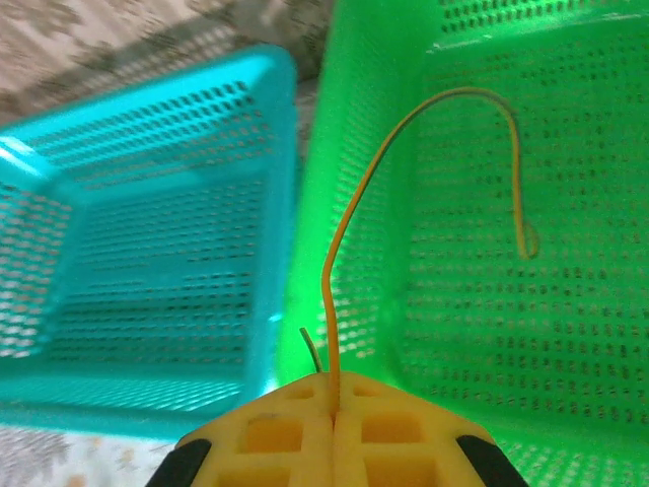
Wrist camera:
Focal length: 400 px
For the log: distance between pixel (x=140, y=296) and pixel (x=158, y=332) in cm? Just the number. -> 4.5
Under 50 centimeters from the camera, pixel (x=158, y=332)? Return a boolean. -> true
How far away from the viewer does pixel (x=112, y=326) sit in cm? Just the number. -> 37.7
